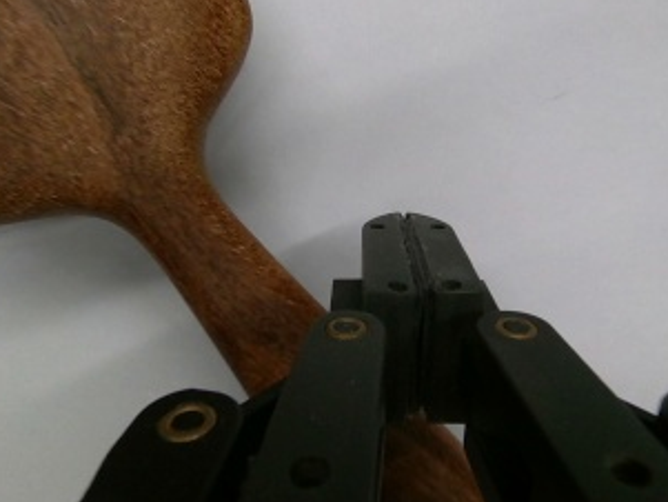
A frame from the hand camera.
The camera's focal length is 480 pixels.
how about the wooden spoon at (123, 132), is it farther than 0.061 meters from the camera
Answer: Yes
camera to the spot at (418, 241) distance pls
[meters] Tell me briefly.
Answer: Close to 0.095 meters.
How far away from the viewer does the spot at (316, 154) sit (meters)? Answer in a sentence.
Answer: The camera is 0.127 meters from the spot at (316, 154).
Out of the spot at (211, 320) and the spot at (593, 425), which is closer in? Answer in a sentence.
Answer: The spot at (593, 425) is closest.
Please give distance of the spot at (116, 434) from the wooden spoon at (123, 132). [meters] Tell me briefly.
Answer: About 0.065 meters.
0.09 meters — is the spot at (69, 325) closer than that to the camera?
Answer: No
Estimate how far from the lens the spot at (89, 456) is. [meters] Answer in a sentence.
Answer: That's 0.107 meters.
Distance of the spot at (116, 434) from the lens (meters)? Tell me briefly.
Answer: Somewhere near 0.108 meters.
